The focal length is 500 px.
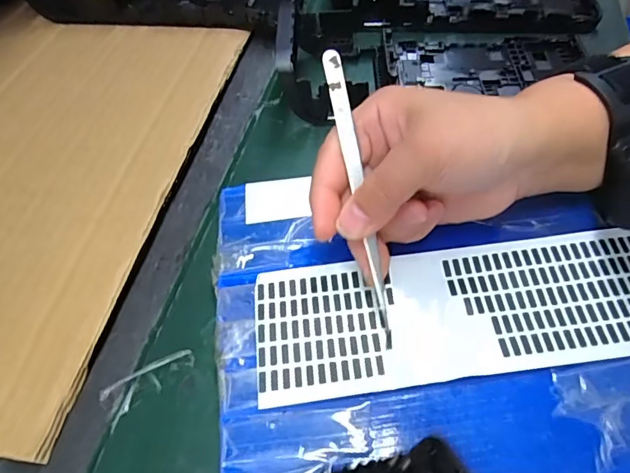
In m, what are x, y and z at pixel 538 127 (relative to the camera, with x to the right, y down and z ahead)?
(0.100, -0.048, 0.209)

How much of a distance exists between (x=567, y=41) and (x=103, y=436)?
1.228ft

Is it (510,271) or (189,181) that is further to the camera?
(189,181)

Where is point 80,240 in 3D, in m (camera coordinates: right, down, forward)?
(-0.123, 0.001, 0.276)

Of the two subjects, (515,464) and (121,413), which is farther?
(121,413)

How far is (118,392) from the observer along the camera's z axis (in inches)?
9.52

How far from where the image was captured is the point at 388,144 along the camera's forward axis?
226 millimetres

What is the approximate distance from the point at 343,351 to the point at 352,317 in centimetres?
1.7

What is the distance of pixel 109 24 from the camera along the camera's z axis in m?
0.398

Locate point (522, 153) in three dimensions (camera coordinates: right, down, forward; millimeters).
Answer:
(94, -37, 213)

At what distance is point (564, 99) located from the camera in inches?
8.52

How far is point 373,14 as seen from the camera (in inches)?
14.71

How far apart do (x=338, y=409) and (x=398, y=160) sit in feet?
0.355

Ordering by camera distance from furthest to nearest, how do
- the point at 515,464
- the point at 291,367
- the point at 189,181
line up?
the point at 189,181 > the point at 291,367 > the point at 515,464

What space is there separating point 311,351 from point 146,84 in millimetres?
224

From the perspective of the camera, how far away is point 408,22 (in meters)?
0.375

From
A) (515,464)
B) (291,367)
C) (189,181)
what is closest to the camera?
(515,464)

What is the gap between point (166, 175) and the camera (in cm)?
29.4

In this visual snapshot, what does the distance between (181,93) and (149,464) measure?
8.73 inches

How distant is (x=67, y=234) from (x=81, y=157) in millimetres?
57

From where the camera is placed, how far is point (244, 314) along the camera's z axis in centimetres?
24.3

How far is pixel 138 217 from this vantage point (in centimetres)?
27.8

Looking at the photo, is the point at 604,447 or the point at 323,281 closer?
the point at 604,447
